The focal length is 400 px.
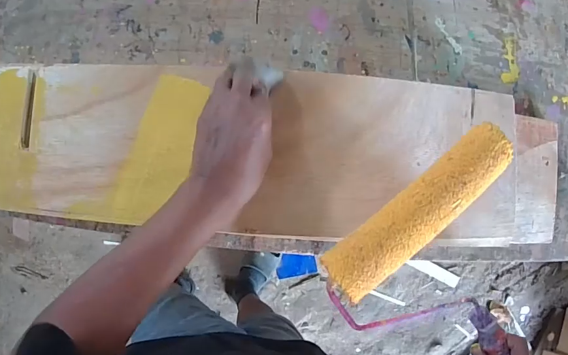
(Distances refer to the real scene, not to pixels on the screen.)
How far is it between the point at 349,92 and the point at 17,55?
0.52m

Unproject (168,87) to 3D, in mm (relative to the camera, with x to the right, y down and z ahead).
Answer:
(-138, -109, 465)

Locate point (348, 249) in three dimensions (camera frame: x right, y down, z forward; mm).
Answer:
(62, 68, 377)

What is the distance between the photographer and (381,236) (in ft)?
1.22

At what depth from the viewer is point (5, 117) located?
1.457 feet

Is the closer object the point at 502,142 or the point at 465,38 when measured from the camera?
the point at 502,142

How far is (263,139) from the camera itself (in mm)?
392

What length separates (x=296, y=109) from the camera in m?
0.48

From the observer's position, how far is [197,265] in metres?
1.38

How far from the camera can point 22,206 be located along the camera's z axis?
0.44 meters

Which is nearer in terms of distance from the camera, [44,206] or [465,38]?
[44,206]

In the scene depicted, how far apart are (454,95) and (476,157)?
0.499 feet

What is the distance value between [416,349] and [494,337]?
1134mm

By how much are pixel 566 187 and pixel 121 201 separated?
72.2cm

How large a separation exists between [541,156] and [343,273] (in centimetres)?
43.2

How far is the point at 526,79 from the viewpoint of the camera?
59.3 cm

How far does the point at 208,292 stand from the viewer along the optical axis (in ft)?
4.49

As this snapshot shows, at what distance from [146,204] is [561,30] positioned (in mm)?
788

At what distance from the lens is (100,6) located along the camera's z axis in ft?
1.78

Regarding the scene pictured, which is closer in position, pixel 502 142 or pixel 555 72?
pixel 502 142

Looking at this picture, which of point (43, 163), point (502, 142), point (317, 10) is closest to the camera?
point (502, 142)

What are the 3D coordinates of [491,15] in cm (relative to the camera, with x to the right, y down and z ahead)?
(37.0, -27.4, 59.3)

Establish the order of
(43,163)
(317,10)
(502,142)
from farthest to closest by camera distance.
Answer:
(317,10) → (43,163) → (502,142)
